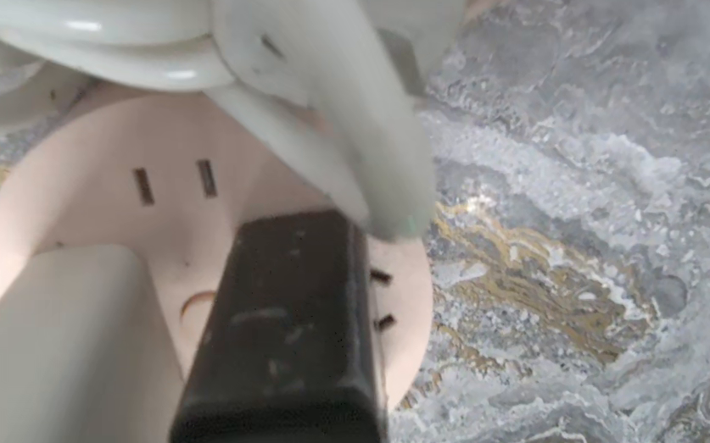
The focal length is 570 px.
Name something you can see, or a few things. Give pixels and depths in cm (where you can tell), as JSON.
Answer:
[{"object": "white plug", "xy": [16, 400]}, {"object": "round pink socket", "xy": [173, 163], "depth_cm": 11.8}, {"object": "black plug", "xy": [292, 391]}]

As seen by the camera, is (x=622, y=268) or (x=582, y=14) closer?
(x=582, y=14)

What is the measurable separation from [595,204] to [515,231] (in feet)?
0.074

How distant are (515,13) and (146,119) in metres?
0.084

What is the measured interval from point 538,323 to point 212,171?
107 mm

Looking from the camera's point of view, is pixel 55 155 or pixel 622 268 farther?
pixel 622 268

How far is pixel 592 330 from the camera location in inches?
6.84

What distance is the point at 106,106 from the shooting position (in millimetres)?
115

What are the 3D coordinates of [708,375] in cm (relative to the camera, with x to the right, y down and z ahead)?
(11.5, 4.7, 18.5)

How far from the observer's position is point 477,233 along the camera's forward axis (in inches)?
6.12

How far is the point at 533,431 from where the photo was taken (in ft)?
0.630

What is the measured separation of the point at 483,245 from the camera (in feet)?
0.517

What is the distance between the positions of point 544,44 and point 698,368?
0.118m

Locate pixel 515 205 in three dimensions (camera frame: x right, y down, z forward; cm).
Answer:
(4.3, -0.4, 15.2)

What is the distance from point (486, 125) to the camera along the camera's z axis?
14.1 cm

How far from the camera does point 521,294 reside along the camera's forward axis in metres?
0.166

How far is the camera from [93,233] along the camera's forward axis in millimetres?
124
